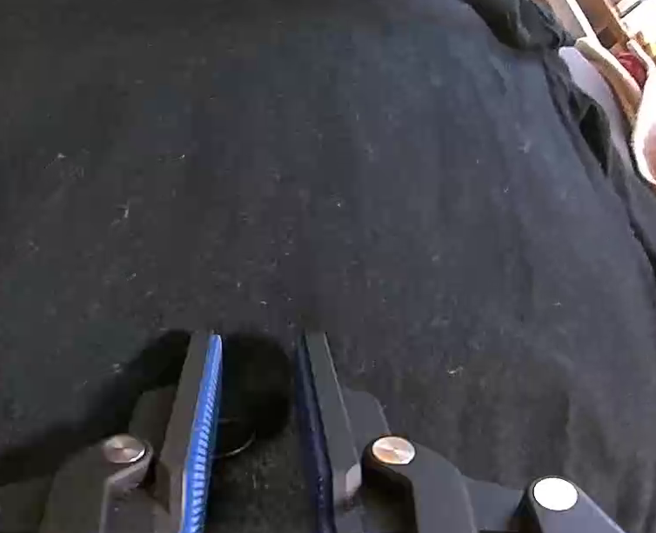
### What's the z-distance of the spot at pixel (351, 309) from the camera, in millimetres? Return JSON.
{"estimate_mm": 156}

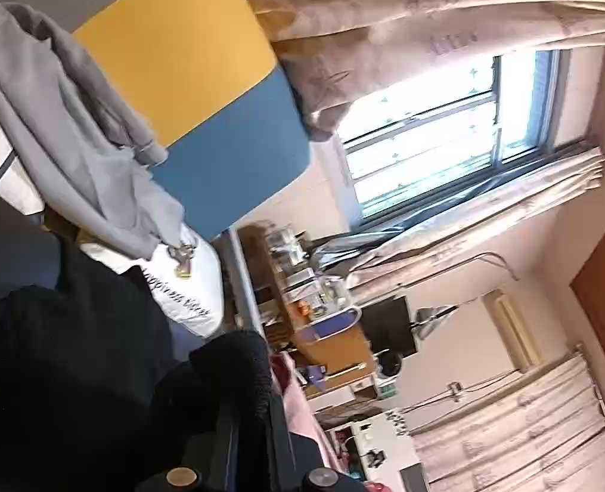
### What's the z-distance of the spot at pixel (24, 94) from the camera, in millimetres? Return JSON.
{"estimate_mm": 396}

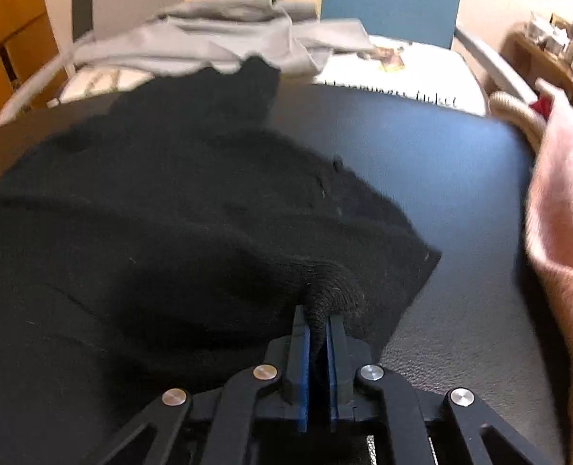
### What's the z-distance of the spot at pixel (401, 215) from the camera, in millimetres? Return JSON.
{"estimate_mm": 182}

